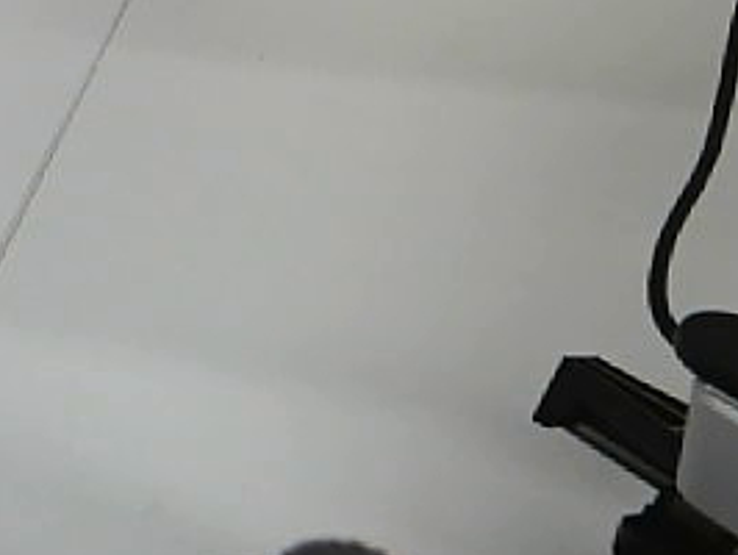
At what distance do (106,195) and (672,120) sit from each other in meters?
0.260

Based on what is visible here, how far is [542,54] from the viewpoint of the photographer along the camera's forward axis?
0.628 m

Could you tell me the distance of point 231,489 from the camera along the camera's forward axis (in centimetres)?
56.0

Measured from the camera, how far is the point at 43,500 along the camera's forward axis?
576mm

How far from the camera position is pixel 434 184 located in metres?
0.608

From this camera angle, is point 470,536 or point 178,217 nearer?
point 470,536

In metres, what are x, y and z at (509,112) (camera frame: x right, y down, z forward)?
(0.062, -0.073, 0.617)

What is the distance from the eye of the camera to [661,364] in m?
0.546

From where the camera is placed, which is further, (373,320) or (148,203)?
(148,203)

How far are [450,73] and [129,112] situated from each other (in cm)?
15.9

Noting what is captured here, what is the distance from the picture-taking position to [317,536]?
542 mm

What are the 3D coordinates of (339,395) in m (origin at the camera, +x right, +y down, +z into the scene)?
(-0.012, 0.049, 0.570)

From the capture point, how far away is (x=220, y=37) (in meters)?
0.675

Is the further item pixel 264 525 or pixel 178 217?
pixel 178 217

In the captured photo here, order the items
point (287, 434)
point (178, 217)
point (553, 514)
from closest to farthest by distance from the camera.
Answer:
1. point (553, 514)
2. point (287, 434)
3. point (178, 217)

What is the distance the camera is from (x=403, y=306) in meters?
0.582

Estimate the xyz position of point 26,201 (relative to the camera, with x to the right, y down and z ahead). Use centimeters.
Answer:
(-16.6, -3.7, 65.5)

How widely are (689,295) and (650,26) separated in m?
0.136

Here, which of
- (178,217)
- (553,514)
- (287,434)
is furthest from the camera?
(178,217)

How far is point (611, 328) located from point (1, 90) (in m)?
0.336

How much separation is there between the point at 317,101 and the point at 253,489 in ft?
0.629

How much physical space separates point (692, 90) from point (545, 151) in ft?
0.219

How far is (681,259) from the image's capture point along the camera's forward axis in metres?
0.565
